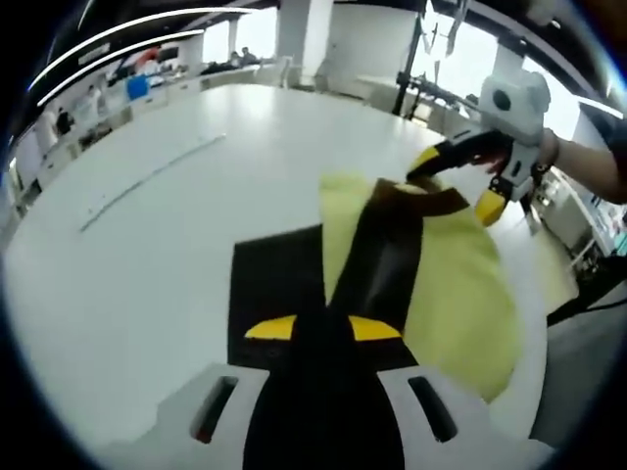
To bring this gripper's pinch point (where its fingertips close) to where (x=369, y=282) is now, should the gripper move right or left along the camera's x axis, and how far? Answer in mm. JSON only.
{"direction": "right", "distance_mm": 34}

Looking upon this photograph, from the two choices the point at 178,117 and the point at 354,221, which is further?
the point at 178,117

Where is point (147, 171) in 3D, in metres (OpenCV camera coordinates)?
(-0.258, -0.087, 0.219)

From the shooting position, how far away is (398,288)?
123 millimetres

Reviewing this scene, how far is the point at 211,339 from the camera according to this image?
106 millimetres

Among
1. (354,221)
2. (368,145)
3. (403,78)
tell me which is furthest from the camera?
(403,78)

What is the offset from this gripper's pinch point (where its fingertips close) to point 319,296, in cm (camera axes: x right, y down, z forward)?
(0.2, -0.6, 1.1)

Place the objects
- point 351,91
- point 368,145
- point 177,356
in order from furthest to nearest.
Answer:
point 351,91, point 368,145, point 177,356

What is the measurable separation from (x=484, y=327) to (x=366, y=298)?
0.081 m

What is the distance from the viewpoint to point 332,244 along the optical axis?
0.551 ft

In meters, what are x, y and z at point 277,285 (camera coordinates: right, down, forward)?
(-0.030, 0.038, 0.137)

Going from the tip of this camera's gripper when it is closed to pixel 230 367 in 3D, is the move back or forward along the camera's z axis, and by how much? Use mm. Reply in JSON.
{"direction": "back", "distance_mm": 66}

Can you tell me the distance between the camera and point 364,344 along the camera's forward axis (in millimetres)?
82

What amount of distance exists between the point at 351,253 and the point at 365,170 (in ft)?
0.485

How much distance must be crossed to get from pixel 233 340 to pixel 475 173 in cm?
48.2

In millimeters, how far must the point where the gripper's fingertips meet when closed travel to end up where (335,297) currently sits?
17

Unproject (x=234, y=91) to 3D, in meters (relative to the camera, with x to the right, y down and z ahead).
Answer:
(-0.329, -0.528, 0.614)

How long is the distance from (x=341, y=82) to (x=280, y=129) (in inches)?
179.32

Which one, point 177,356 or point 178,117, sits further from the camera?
point 178,117

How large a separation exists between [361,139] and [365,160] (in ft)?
0.273

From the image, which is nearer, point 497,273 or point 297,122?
point 497,273

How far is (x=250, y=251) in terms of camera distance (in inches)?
5.99

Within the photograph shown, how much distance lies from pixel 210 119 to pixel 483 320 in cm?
53.5

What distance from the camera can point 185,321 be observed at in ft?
0.359

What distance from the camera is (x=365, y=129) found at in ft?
1.253

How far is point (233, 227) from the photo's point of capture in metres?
0.171

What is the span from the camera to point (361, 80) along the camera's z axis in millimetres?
1605
